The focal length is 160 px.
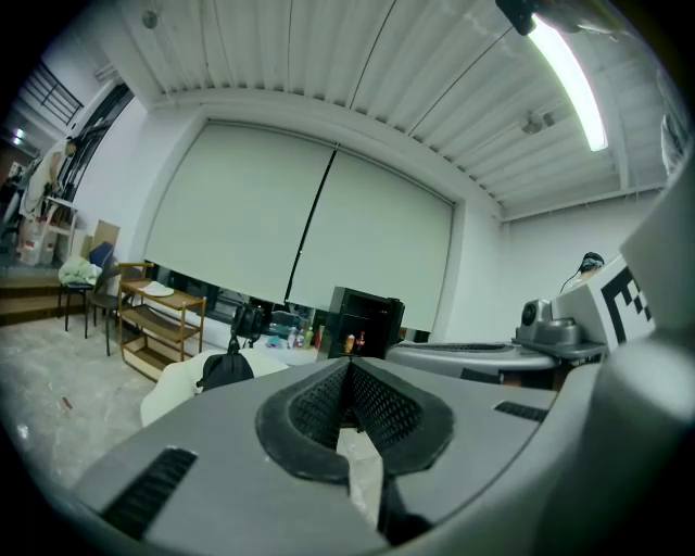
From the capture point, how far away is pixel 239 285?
1.31 m

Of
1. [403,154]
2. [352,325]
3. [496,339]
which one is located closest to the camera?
[352,325]

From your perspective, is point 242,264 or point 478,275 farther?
point 478,275

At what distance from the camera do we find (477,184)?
1.78 meters

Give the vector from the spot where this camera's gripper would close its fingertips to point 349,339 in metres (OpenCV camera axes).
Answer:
(-0.009, 0.388, 0.996)

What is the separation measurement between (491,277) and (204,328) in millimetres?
3381

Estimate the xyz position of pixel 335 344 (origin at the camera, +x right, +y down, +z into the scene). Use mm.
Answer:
(-87, 419, 959)

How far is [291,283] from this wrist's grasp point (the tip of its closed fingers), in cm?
143.5

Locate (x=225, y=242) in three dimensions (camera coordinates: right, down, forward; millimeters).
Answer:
(-1131, -309, 1281)

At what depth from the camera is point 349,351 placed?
1.10 meters

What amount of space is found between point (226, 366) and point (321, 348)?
0.72 meters

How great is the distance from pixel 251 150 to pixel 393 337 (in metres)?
2.19

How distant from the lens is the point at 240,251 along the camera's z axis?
1.32m

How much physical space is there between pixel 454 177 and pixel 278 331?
8.958 feet

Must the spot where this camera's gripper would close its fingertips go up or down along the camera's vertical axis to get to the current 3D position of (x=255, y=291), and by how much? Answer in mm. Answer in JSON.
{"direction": "down", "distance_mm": 83}

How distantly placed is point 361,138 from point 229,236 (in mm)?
1632

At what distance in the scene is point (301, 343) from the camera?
1.38 m

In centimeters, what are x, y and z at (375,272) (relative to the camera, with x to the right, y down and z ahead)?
(26.3, -4.5, 165.0)

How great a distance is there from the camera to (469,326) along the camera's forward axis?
5.822 feet

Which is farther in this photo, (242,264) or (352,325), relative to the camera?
(242,264)

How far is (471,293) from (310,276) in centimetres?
193.8

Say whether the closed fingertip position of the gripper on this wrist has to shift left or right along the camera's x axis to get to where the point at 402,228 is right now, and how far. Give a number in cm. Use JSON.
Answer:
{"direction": "right", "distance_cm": 58.3}

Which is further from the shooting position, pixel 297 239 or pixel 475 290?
pixel 475 290

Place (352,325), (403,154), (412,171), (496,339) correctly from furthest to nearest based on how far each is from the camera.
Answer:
1. (496,339)
2. (412,171)
3. (403,154)
4. (352,325)

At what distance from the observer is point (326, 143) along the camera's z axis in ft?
4.95

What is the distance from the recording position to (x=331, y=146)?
1525mm

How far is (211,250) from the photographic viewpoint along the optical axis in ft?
4.08
